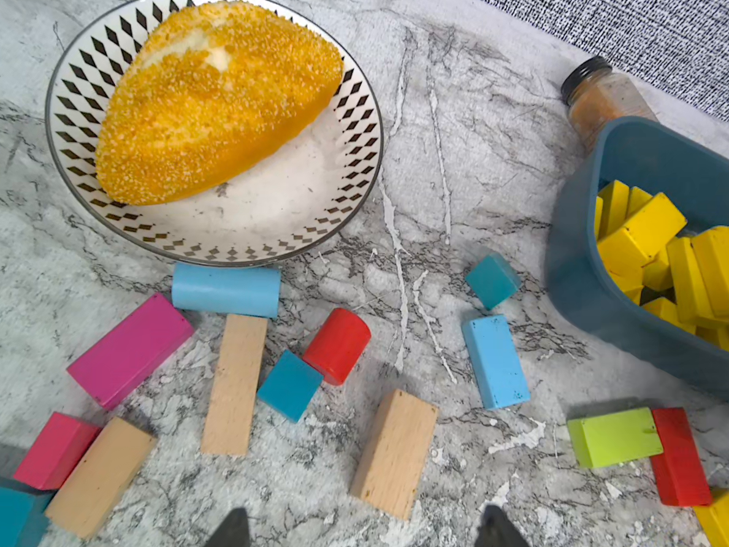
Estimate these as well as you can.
lateral correction for the wood block @ (393, 452): right
L/R offset from the jaws to the jar: right by 20.9 centimetres
the lime block @ (614, 435) vs the plate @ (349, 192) gripper proximity: the plate
